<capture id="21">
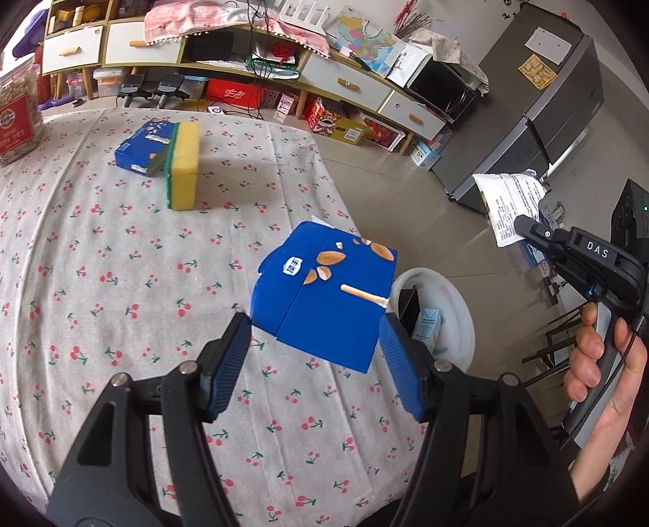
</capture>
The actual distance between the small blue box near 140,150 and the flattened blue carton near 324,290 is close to 263 mm.
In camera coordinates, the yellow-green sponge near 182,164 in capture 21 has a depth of 190 mm.
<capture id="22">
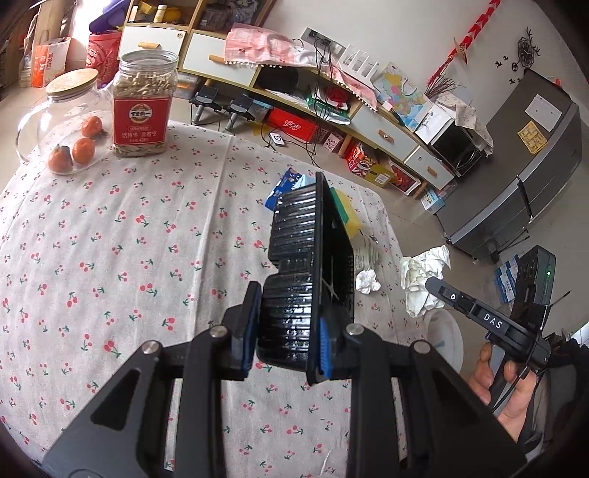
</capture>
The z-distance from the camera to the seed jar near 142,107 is 214 mm.
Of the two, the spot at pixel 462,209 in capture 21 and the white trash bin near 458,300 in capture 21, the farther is the spot at pixel 462,209 in capture 21.
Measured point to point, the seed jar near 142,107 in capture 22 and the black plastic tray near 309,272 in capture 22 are 284 mm apart.
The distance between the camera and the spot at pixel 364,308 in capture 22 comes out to 307 mm.
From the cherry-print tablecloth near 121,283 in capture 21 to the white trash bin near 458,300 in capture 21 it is 466 mm.
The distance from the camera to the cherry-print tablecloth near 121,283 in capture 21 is 167 mm.
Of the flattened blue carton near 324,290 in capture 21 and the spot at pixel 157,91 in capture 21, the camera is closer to the flattened blue carton near 324,290 in capture 21.
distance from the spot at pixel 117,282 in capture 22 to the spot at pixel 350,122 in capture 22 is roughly 1207 mm
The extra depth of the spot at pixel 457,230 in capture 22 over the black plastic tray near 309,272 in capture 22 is 1265 mm.
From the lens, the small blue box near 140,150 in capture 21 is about 217 mm away.
